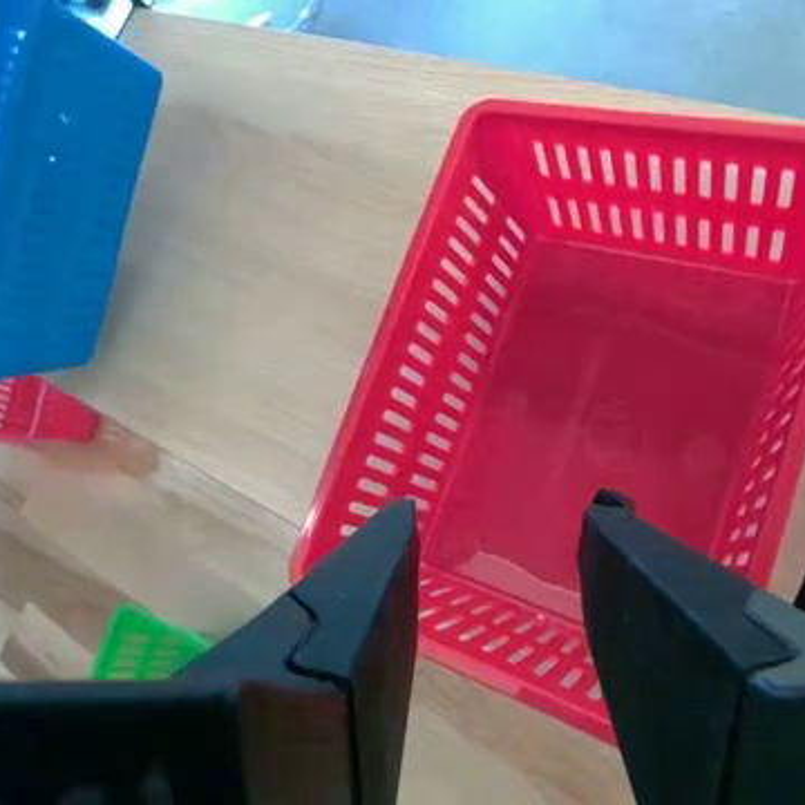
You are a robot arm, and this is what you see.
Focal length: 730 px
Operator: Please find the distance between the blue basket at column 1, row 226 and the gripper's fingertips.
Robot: About 24.9 centimetres.
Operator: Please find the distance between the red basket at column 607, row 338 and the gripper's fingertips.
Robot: About 14.4 centimetres.
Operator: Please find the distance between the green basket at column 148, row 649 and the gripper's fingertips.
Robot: About 38.0 centimetres.
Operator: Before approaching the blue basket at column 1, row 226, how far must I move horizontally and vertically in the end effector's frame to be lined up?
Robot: Left by 17.1 centimetres, up by 2.4 centimetres.
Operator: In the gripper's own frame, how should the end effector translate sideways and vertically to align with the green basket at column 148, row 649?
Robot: Left by 17.6 centimetres, down by 22.6 centimetres.
